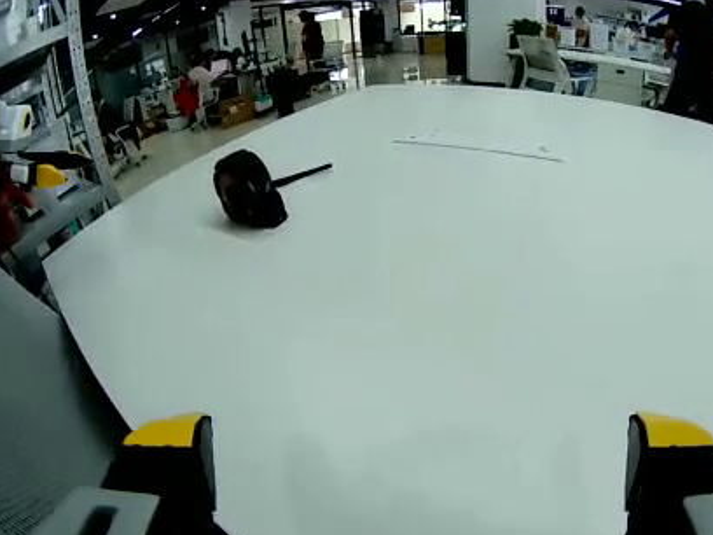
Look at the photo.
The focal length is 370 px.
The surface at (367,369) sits 245 millimetres from the camera.
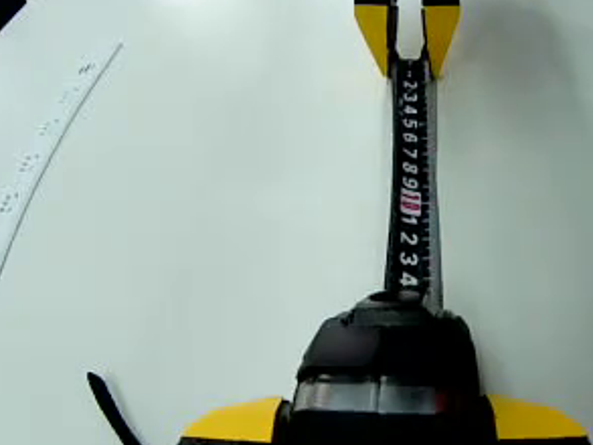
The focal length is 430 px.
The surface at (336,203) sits 210 millimetres from the camera.
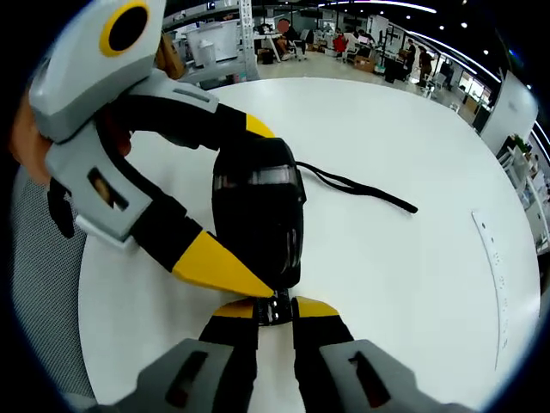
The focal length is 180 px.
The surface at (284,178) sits 76 millimetres from the camera.
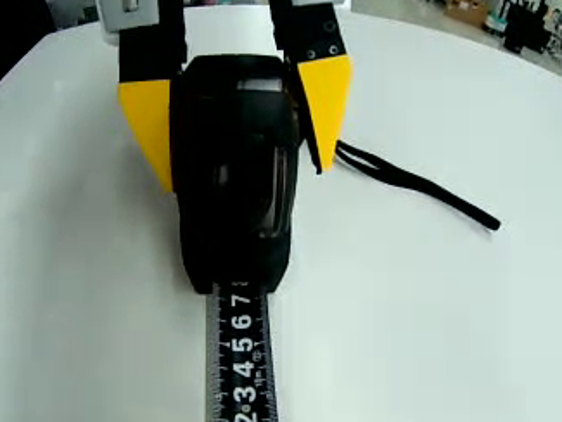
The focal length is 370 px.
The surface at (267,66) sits 127 millimetres from the camera.
